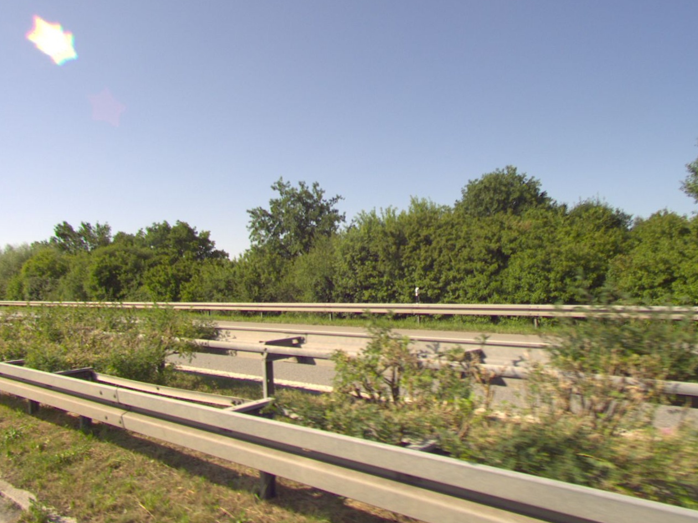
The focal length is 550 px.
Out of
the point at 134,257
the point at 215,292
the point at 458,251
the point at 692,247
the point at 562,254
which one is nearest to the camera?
the point at 692,247

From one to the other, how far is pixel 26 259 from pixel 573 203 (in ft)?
177

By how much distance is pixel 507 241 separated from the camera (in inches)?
765

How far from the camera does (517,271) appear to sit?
59.9ft

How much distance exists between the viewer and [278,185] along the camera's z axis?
46868 mm

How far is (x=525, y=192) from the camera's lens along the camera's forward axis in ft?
119

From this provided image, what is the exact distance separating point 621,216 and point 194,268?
28.8m

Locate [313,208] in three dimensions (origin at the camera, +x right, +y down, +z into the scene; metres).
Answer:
(-2.97, -4.31, 46.68)

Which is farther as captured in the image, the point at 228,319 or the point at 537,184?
the point at 537,184

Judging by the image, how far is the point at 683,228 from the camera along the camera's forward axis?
17401 millimetres

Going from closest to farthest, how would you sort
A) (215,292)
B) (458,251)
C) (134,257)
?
(458,251)
(215,292)
(134,257)

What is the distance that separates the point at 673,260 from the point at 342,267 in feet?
40.9

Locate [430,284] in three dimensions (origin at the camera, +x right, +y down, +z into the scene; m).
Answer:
(3.02, 0.83, 20.43)

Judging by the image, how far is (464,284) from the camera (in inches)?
768

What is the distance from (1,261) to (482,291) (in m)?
58.8

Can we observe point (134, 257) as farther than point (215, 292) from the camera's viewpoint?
Yes

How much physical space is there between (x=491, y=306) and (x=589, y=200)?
87.7 feet

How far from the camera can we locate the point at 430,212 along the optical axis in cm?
2603

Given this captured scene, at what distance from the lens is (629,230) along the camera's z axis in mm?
19075

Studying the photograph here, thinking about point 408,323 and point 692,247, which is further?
point 408,323

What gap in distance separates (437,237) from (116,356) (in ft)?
47.3

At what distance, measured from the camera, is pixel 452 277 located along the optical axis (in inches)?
781

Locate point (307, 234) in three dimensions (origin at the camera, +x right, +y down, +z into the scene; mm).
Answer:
(-3214, -1991, 42850)
